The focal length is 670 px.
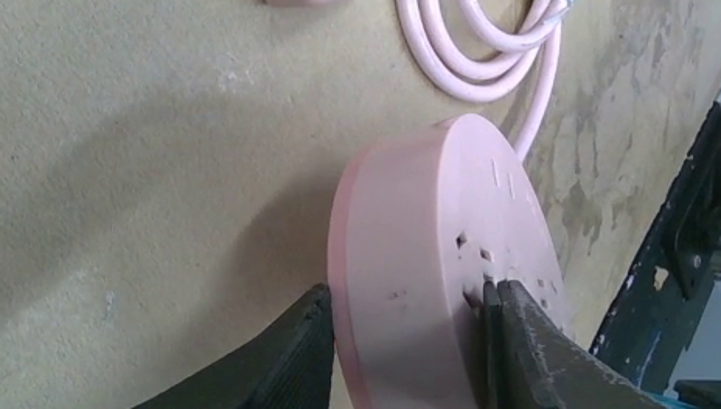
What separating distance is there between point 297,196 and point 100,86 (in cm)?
6.7

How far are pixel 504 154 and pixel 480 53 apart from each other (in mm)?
94

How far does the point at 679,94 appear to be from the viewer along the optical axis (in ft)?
1.365

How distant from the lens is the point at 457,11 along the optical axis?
0.815 feet

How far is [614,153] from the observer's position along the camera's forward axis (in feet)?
1.184

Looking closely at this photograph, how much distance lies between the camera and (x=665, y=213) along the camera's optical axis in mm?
420

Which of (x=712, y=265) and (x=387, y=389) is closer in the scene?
(x=387, y=389)

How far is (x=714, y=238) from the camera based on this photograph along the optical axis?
0.466 m

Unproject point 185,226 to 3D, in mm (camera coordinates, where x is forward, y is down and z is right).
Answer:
(187, 6, -46)

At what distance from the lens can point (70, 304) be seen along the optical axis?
0.558 feet

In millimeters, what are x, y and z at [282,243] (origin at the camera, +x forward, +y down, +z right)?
(210, 12, -23)

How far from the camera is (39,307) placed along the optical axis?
0.165 m

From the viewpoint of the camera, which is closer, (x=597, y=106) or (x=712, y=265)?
(x=597, y=106)

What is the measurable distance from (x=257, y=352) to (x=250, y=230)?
0.325ft

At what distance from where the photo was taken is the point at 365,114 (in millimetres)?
226

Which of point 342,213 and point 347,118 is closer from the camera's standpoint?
point 342,213

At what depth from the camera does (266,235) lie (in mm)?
206

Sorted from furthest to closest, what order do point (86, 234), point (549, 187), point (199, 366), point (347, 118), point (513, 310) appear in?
point (549, 187) → point (347, 118) → point (199, 366) → point (86, 234) → point (513, 310)

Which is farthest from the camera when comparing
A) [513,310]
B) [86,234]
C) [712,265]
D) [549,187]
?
[712,265]

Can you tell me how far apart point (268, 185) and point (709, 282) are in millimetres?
416

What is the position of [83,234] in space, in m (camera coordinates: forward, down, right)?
(0.170, 0.007, -0.065)

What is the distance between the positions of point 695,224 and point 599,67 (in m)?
0.174
